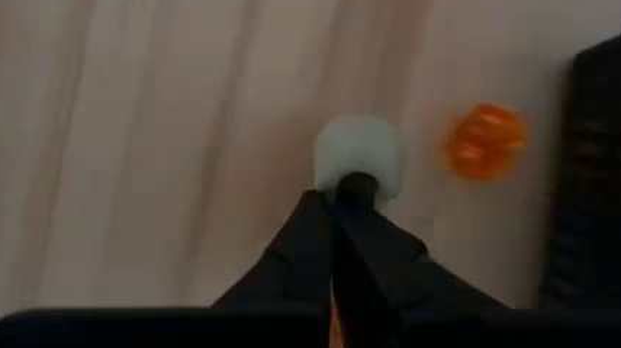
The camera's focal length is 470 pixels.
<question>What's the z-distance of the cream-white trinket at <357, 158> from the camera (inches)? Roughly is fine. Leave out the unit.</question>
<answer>4</answer>
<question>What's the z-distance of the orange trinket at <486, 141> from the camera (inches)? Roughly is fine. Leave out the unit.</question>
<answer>5</answer>
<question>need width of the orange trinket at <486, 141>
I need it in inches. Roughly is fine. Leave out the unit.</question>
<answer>1</answer>
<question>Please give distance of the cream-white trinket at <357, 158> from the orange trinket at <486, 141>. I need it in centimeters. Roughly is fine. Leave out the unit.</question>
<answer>5</answer>
